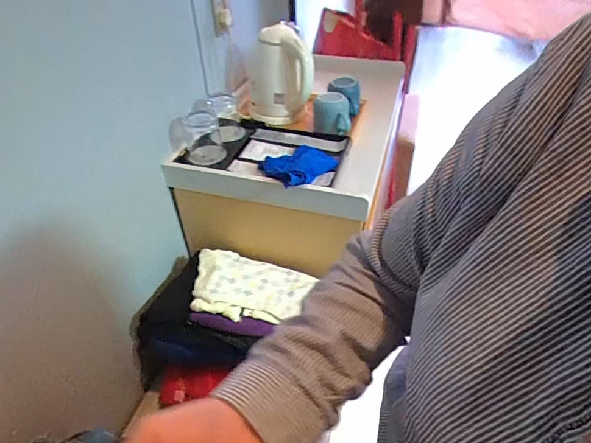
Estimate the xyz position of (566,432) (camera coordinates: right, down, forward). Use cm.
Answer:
(11.9, 9.3, 17.8)

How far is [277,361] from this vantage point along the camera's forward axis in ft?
0.882

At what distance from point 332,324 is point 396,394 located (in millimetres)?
131

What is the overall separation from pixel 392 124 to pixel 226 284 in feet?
2.366

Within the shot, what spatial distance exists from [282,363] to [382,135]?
1.017 meters

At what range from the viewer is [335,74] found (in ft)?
3.400

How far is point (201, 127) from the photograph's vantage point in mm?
733

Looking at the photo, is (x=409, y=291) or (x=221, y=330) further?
(x=221, y=330)

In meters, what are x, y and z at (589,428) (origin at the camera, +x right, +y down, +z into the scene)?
(0.125, 0.088, 0.171)

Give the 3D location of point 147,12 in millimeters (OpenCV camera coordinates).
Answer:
(-231, -326, 630)

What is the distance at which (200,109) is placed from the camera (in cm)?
75.2

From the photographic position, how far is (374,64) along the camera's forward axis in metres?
1.029

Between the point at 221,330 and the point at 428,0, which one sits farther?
the point at 428,0

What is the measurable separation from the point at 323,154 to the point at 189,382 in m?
0.509

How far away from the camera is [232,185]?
0.742 m

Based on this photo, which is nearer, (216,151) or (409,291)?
(409,291)

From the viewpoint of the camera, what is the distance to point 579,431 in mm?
174

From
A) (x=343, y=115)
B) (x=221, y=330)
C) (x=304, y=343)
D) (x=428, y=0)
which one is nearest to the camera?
(x=304, y=343)

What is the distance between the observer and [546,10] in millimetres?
1232

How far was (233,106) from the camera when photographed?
2.592 feet

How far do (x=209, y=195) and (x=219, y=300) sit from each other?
19.9cm

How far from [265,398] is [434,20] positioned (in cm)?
129.3

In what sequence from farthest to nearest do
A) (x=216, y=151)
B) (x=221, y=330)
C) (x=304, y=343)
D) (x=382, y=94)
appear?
(x=382, y=94), (x=216, y=151), (x=221, y=330), (x=304, y=343)
